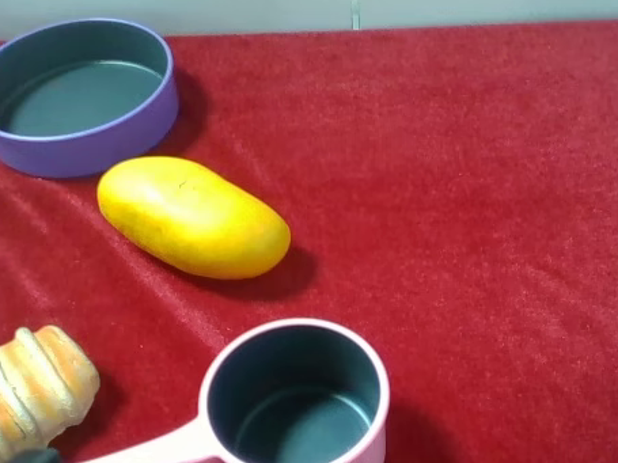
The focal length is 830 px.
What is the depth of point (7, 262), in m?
0.518
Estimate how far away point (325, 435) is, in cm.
42.4
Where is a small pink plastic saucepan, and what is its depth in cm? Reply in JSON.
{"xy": [298, 418], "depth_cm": 43.1}
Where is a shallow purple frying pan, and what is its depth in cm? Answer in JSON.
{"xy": [72, 95], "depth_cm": 62.0}
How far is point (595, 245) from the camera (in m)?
0.500
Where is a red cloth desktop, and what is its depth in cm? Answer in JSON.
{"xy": [546, 208], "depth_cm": 52.3}
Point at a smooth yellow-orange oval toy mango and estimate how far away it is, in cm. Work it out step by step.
Position in the image: (194, 216)
Endpoints: (110, 170), (272, 267)
Size in the image = √((272 − 110)² + (267 − 170)²) = 189 px
Real size ≈ 11.3 cm
Distance = focal length × real size ÷ size in the image = 830 × 11.3 ÷ 189 = 49.6 cm
